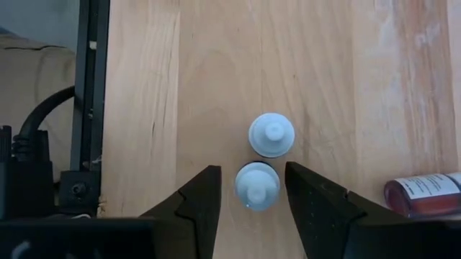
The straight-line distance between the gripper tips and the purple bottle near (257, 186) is 31 millimetres.
